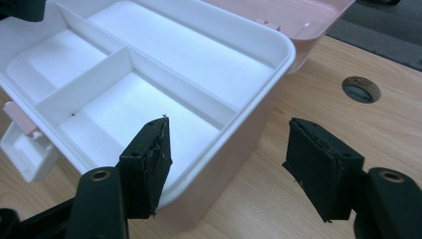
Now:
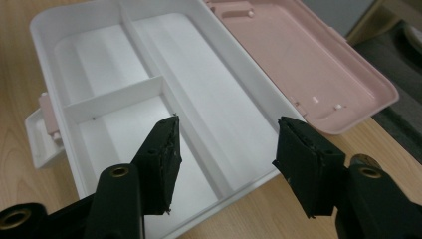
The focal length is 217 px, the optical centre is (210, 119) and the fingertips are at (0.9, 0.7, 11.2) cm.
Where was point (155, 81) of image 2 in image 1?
[121, 54]
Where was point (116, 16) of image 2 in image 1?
[62, 22]
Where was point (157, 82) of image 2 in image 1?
[124, 54]
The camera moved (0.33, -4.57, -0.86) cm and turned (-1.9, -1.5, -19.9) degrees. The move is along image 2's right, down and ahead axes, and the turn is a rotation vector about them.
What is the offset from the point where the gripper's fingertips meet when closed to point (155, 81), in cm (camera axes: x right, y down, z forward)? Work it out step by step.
Same point in image 1: (121, 54)
Lens distortion: small
Corrected for the turn = (121, 54) rotated by (1.9, 1.5, 19.9) degrees = (155, 21)
Parallax in y = 21 - 81 = -60 px
Pixels from centre = 21 - 119 = -98 px
Depth = (focal length * move down - pixels from centre * move ahead) / parallax = (217 * (-4.57) - (-98) * (-0.86)) / (-60) = (-991.69 - 84.28) / (-60) = -1075.97 / (-60) = 17.9 cm
Right of the camera = (x - centre x) * depth / focal length = (155 - 210) * 17.9 / 217 = -4.5 cm
Down from the camera = (y - centre y) * depth / focal length = (81 - 119) * 17.9 / 217 = -3.1 cm
Offset = (right, down, depth) - fingertips = (-4.5, -3.1, 17.9) - (0.9, 0.7, 11.2) = (-5.4, -3.8, 6.7) cm
Is that point where the fingertips would close? no
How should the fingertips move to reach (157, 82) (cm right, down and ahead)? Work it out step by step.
Same point in image 1: (124, 54)
Lens distortion: small
Corrected for the turn = (124, 54) rotated by (1.9, 1.5, 19.9) degrees = (158, 22)
Parallax in y = 22 - 82 = -60 px
Pixels from centre = 22 - 119 = -97 px
Depth = (focal length * move down - pixels from centre * move ahead) / parallax = (217 * (-4.57) - (-97) * (-0.86)) / (-60) = (-991.69 - 83.42) / (-60) = -1075.11 / (-60) = 17.9 cm
Right of the camera = (x - centre x) * depth / focal length = (157 - 210) * 17.9 / 217 = -4.4 cm
Down from the camera = (y - centre y) * depth / focal length = (82 - 119) * 17.9 / 217 = -3.1 cm
Offset = (right, down, depth) - fingertips = (-4.4, -3.1, 17.9) - (0.9, 0.7, 11.2) = (-5.3, -3.8, 6.7) cm
Is that point where the fingertips would close? no
